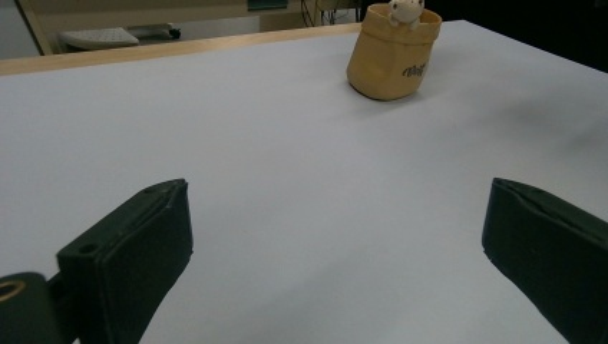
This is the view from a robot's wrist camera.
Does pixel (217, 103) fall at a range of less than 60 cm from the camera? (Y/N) Y
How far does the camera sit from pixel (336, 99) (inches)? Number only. 12.6
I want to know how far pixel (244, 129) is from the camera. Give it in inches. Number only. 10.4
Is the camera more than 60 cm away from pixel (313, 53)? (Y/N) N
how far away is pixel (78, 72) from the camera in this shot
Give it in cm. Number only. 30.8
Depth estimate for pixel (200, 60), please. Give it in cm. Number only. 35.5
